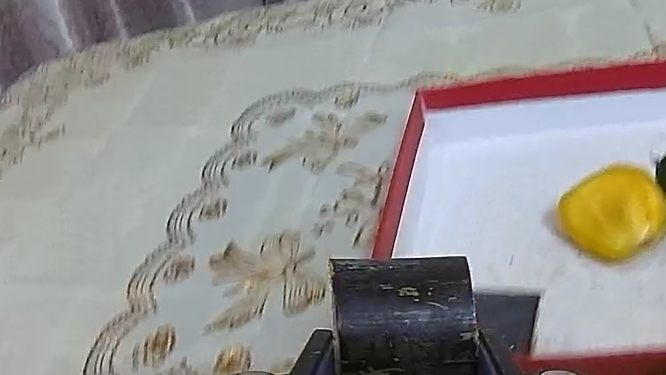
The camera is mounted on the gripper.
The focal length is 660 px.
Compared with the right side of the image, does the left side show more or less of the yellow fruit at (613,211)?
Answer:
less
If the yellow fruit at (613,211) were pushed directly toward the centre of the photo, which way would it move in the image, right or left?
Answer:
left
